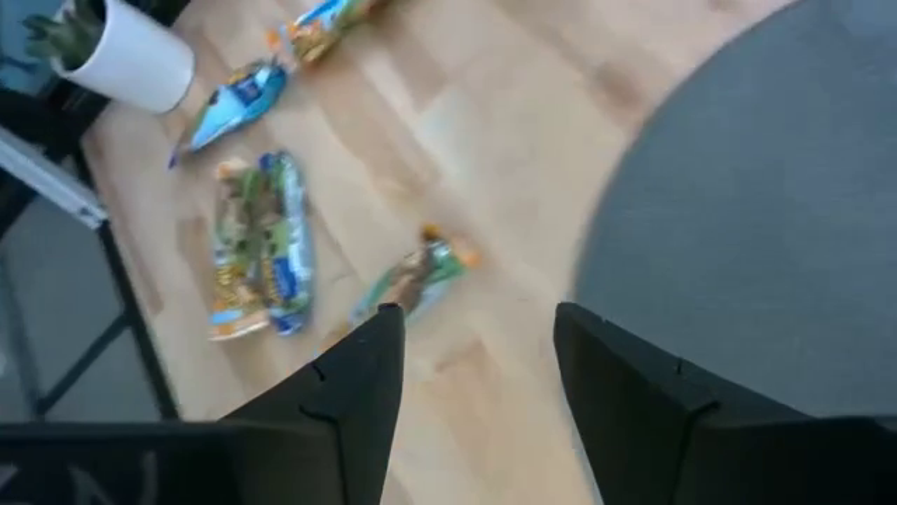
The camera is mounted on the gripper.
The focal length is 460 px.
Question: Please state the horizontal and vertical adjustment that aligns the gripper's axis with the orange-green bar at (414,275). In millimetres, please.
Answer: It's 30 millimetres to the left and 47 millimetres down in the gripper's frame.

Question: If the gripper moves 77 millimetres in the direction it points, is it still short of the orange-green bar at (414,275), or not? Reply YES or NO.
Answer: YES

